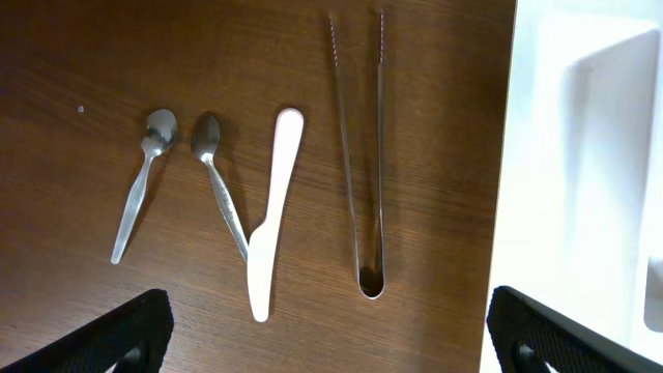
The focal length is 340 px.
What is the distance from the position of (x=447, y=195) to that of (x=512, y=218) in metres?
0.06

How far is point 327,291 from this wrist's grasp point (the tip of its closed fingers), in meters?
0.18

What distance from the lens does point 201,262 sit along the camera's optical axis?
28.1 cm

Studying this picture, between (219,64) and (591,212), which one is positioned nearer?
(591,212)

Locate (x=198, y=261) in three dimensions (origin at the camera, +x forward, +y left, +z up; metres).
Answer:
(0.281, 0.113, -0.062)

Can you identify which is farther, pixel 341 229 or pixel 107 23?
pixel 107 23

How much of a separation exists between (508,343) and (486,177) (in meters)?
0.20

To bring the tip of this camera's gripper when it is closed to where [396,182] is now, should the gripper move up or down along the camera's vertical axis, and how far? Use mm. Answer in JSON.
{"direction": "up", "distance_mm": 37}

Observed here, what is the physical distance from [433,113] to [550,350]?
0.23 m

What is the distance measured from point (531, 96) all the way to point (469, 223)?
0.336 feet

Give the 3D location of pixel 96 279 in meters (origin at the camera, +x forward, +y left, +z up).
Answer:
(0.287, 0.203, -0.079)

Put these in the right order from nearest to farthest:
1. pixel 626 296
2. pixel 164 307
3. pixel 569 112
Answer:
pixel 164 307
pixel 626 296
pixel 569 112

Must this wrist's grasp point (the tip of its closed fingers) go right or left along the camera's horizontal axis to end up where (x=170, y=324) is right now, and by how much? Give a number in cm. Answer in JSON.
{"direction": "left", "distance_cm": 4.6}

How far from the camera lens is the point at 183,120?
0.940 ft

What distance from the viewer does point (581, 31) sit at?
227 mm

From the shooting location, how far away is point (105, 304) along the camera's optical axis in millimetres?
286

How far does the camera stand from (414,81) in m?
0.27

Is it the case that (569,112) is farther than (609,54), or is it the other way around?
(569,112)

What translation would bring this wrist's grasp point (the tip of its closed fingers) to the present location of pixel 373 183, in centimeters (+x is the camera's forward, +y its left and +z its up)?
(17.8, -3.4, 3.7)

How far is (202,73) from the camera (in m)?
0.29

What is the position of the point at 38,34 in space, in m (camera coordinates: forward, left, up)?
(0.299, 0.263, 0.137)

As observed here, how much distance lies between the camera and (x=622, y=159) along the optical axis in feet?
0.75

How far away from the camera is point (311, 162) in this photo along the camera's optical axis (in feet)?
0.91

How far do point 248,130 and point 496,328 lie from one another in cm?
23.9

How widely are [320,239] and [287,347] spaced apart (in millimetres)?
92

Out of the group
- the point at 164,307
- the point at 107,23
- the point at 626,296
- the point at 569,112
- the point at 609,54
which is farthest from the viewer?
the point at 107,23

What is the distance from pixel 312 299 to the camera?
27.4cm
